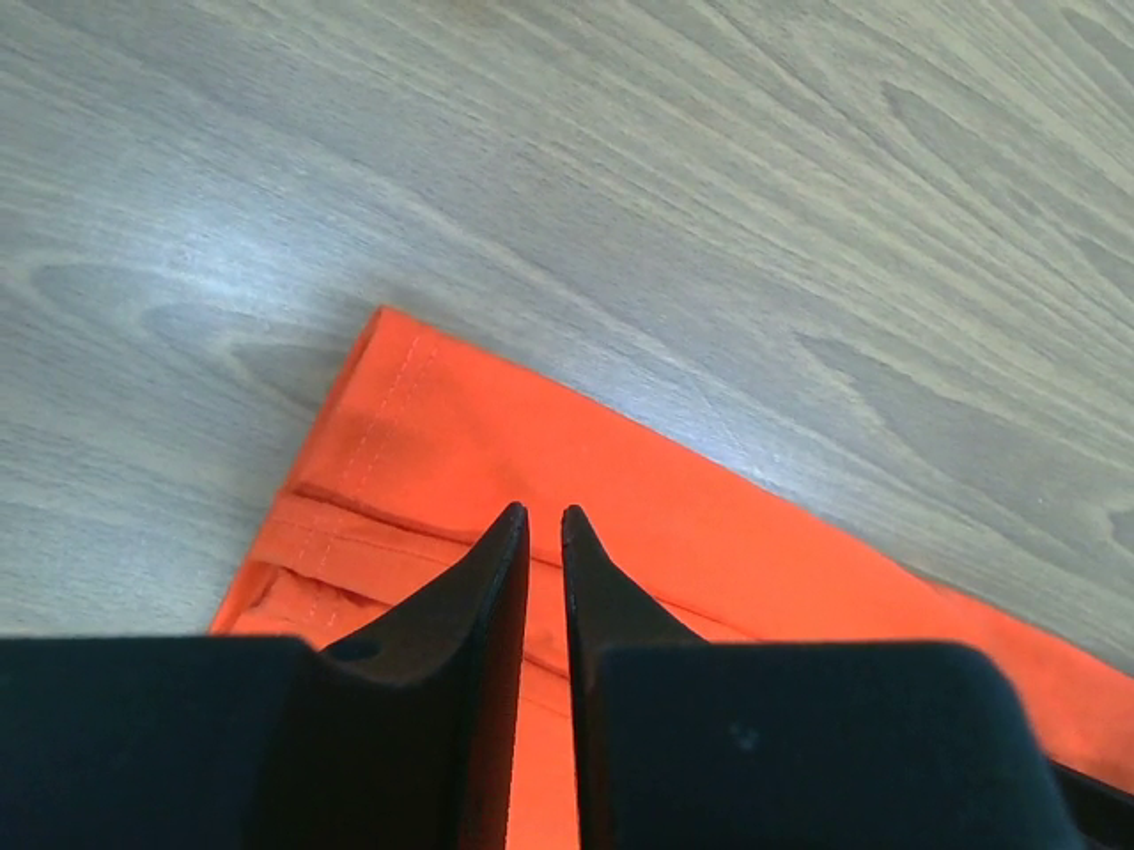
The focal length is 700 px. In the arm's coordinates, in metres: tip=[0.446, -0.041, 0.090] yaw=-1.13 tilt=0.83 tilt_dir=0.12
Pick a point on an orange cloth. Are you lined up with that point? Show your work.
Orange cloth: pixel (434, 432)
Spot straight below the gripper: (480, 476)
Offset right in the image ≈ -0.013 m
Offset up in the image ≈ 0.014 m
Image right, in the arm's axes = (cos(yaw), sin(yaw)) = (cos(-1.13), sin(-1.13)) = (0.427, -0.904)
Image up, in the arm's axes = (-sin(yaw), cos(yaw)) = (0.904, 0.427)
Move = offset right × image right + offset up × image up = -0.013 × (0.427, -0.904) + 0.014 × (0.904, 0.427) = (0.007, 0.018) m
Target = tip + move = (0.446, -0.041) + (0.007, 0.018) = (0.453, -0.023) m
Distance to move = √(0.007² + 0.018²) = 0.019 m
Lined up (within 0.02 m)? 0.019 < 0.02, so yes
